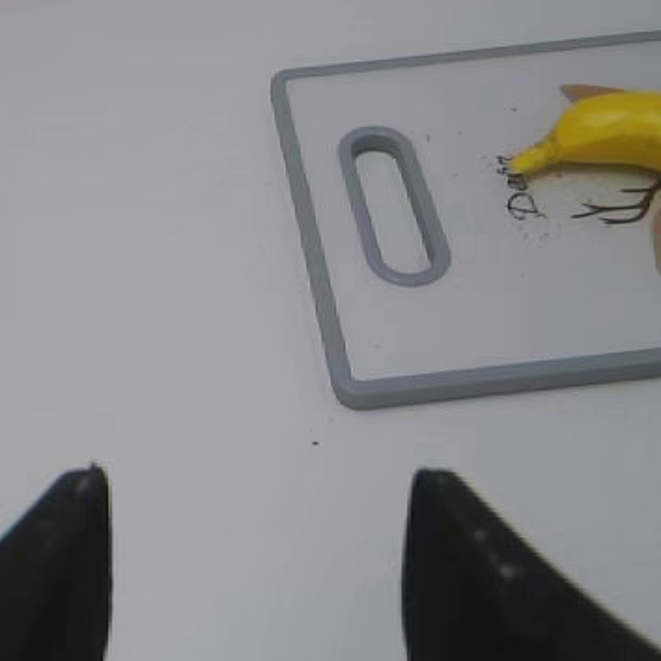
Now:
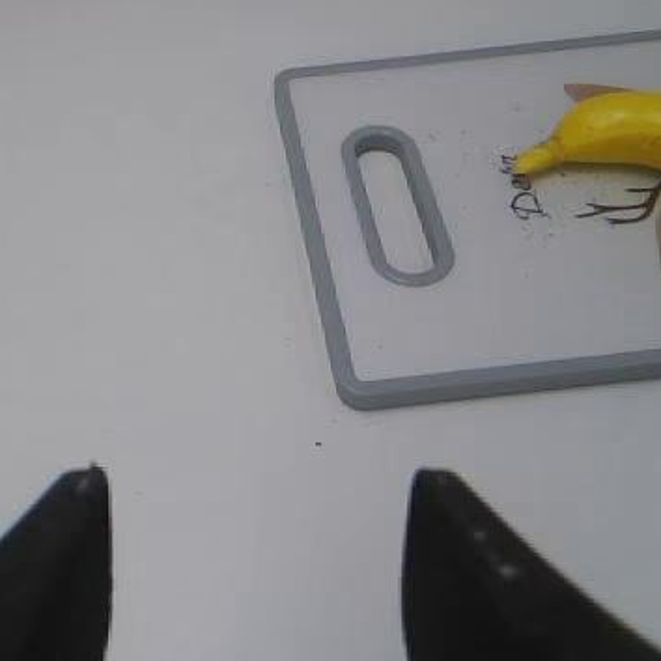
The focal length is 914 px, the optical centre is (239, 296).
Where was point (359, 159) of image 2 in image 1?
[356, 160]
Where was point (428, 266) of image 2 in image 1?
[424, 266]
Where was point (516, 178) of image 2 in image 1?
[512, 178]
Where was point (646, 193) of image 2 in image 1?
[642, 193]
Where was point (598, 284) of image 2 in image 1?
[594, 284]
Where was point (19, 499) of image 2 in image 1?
[17, 498]
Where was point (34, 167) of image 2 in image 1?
[32, 167]
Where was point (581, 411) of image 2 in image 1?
[577, 411]
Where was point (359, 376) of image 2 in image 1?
[355, 375]
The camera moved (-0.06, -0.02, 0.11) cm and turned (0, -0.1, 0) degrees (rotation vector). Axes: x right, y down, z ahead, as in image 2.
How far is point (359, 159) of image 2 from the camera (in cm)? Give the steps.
In image 1: (356, 160)
Lens distortion: small
Without the rotation = (356, 160) rotated by (0, 0.1, 0) degrees = (358, 160)
Parallax in x = 358 - 359 = -1 px, too small to triangulate
Depth by eye ≈ 48.3 cm
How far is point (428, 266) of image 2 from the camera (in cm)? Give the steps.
In image 1: (424, 266)
Lens distortion: small
Without the rotation = (424, 266) rotated by (0, 0.1, 0) degrees = (426, 266)
Parallax in x = 426 - 428 = -2 px, too small to triangulate
Depth by eye ≈ 43.2 cm
